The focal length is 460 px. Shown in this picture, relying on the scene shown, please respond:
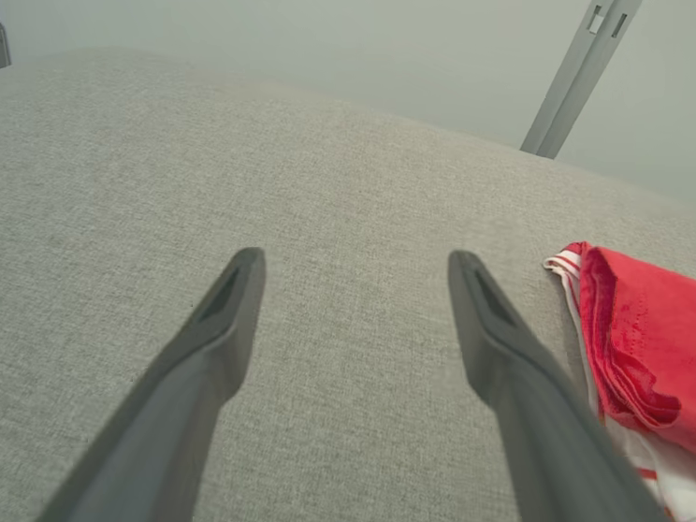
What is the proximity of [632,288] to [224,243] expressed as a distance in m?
0.218

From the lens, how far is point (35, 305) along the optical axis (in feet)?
0.669

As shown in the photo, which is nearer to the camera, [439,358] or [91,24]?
[439,358]

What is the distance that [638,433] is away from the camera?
203 millimetres

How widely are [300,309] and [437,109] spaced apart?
650mm

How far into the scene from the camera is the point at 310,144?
36.0 cm

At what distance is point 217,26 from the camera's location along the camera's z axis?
2.434ft

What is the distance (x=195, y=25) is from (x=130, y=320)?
0.703m

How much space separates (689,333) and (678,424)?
0.225ft

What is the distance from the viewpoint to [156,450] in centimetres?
6.3

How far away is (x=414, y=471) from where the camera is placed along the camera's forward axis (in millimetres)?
191

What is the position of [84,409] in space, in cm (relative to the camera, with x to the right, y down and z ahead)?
(-10.5, 5.9, 18.0)

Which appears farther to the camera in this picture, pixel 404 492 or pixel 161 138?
pixel 161 138

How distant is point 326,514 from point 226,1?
77.3 cm

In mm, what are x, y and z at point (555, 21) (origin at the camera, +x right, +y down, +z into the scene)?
(321, -372, 682)

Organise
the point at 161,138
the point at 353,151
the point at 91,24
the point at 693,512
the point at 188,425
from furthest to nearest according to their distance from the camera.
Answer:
the point at 91,24 > the point at 353,151 > the point at 161,138 > the point at 693,512 > the point at 188,425

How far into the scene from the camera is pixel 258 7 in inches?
28.22

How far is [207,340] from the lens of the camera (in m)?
0.076

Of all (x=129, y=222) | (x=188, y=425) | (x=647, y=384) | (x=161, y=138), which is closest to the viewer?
(x=188, y=425)

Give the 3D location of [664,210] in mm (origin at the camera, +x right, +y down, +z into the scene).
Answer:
(306, -49, 435)

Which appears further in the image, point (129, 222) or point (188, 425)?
point (129, 222)

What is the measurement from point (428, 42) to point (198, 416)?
0.768 m

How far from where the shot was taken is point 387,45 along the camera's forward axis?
2.397 feet
